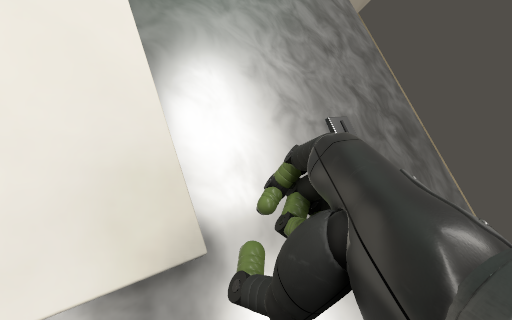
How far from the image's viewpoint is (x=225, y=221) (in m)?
0.225

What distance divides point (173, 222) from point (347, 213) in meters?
0.124

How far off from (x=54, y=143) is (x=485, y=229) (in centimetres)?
20.3

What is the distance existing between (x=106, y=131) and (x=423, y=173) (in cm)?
51.2

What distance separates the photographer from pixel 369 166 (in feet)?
0.338

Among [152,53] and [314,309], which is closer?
[314,309]

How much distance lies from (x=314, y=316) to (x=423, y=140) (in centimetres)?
56.5

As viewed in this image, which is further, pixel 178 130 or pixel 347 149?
pixel 178 130

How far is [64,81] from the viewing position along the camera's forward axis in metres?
0.178

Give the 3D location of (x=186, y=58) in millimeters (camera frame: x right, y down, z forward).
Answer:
(-72, -105, 279)

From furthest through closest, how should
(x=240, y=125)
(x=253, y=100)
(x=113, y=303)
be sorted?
(x=253, y=100) > (x=240, y=125) > (x=113, y=303)

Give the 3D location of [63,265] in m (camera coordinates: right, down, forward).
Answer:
(-0.099, 0.054, 0.138)

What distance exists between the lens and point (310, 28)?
478mm

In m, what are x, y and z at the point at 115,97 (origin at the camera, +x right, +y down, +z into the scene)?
(-0.101, -0.045, 0.193)

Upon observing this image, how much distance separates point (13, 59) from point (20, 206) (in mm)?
95

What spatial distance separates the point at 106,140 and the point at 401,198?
0.173 m

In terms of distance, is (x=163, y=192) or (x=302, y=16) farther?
(x=302, y=16)

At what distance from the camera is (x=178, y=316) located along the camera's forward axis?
6.98 inches

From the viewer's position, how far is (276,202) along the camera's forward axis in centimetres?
18.6

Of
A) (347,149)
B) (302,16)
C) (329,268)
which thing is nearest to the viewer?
(329,268)

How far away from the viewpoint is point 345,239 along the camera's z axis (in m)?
0.090

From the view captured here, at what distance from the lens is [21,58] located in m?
0.169

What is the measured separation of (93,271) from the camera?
0.144m
